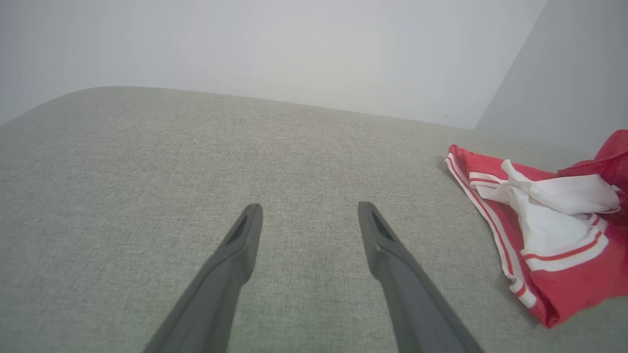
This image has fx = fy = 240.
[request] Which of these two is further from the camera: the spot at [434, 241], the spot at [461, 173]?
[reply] spot at [461, 173]
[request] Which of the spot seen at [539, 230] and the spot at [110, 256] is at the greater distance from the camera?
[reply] spot seen at [539, 230]
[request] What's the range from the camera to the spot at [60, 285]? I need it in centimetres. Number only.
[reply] 14.2
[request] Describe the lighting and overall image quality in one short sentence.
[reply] The scene is evenly lit, with a slightly hazy, low-contrast look.
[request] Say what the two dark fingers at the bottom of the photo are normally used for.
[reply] Grasping and picking up objects
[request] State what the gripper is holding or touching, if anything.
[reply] The gripper is open and is not holding anything.
